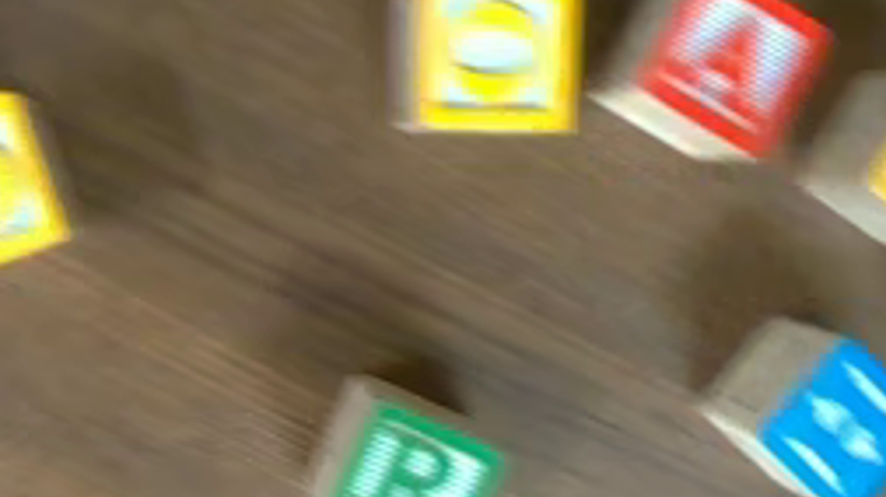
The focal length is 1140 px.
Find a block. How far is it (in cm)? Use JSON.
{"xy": [719, 54], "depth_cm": 22.9}
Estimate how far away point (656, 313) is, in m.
0.269
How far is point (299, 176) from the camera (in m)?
0.253
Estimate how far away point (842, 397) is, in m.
0.246
